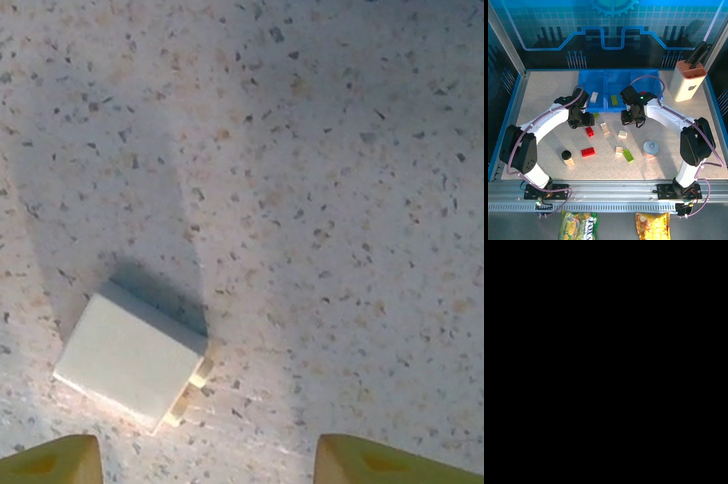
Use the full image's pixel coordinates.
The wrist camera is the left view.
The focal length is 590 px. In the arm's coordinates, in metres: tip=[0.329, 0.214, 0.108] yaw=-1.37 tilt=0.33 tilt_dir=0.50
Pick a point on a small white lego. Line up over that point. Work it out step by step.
Small white lego: pixel (132, 355)
Where the gripper would land: (234, 311)
Gap right in the image ≈ -0.031 m
Gap up in the image ≈ -0.010 m
Image right, in the arm's axes = (cos(yaw), sin(yaw)) = (cos(-1.37), sin(-1.37)) = (0.199, -0.980)
Image up, in the arm's axes = (-sin(yaw), cos(yaw)) = (0.980, 0.199)
Move = gap right * image right + gap up * image up = -0.031 * (0.199, -0.980) + (-0.010) * (0.980, 0.199) = (-0.016, 0.028) m
Target = tip + move = (0.329, 0.214) + (-0.016, 0.028) = (0.313, 0.242) m
Distance to move = sqrt((-0.016)^2 + 0.028^2) = 0.032 m
Lined up before moving (within 0.02 m)? 0.032 >= 0.02, so no
